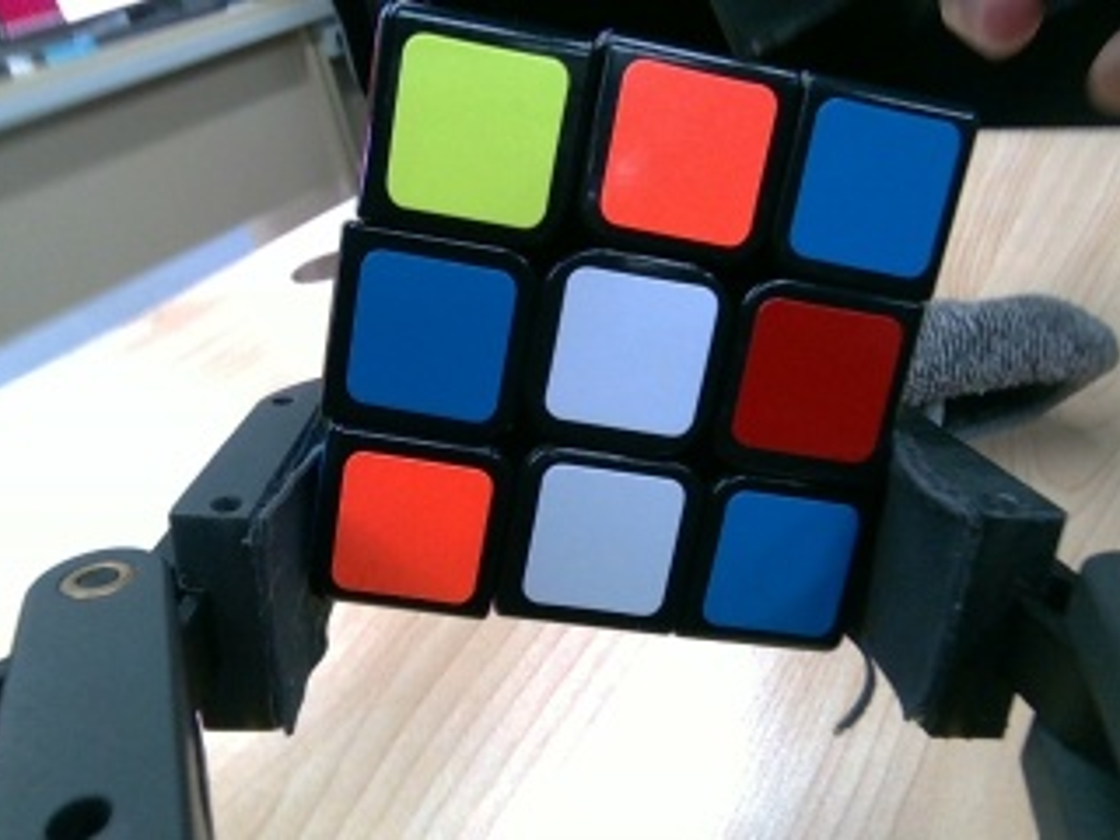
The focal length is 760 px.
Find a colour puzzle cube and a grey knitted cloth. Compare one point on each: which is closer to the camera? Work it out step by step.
Colour puzzle cube: at (645, 239), depth ≈ 8.0 cm
Grey knitted cloth: at (1009, 351), depth ≈ 21.5 cm
Compare the depths: 8.0 < 21.5
Closer: colour puzzle cube
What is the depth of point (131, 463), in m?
0.329
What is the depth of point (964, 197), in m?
0.373
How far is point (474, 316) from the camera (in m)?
0.081
